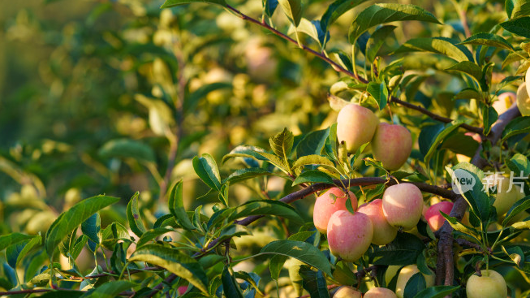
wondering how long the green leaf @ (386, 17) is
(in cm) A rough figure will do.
I'd guess 9 centimeters.
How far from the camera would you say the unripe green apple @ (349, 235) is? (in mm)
I'd estimate 931 millimeters.
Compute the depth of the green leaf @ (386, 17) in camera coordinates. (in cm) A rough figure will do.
Looks like 105 centimeters.
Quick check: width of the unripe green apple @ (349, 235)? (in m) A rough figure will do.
Close to 0.05 meters.
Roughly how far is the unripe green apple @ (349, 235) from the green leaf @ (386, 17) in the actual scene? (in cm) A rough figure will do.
~28 centimeters
